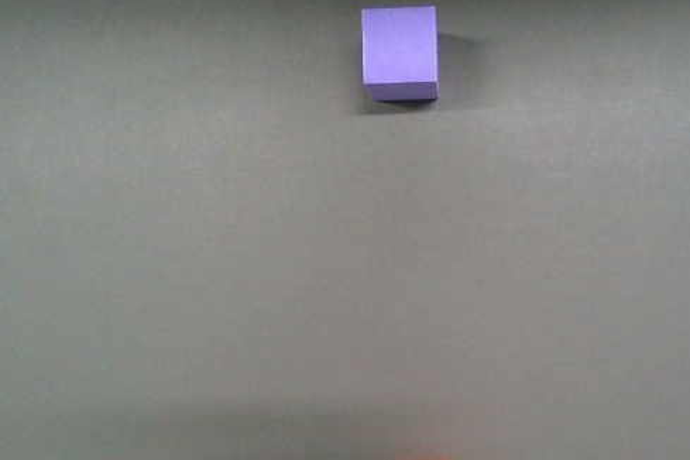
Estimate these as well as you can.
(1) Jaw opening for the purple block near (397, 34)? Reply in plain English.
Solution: The physical width of the purple block near (397, 34) comes out to 60 millimetres.
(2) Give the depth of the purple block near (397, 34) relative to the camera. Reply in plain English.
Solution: The purple block near (397, 34) is at a depth of 444 millimetres.
